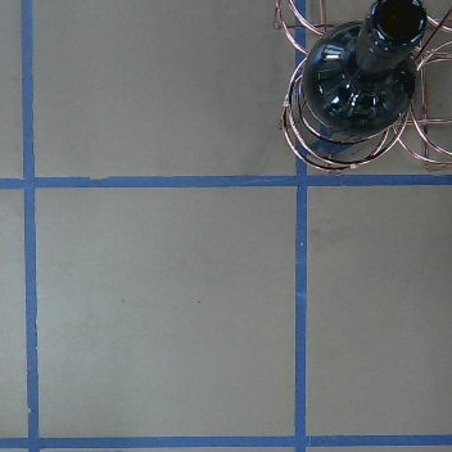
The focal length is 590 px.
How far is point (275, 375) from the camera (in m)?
0.544
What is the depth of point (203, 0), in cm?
52.6
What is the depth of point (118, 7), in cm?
52.5
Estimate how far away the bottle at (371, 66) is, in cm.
35.8
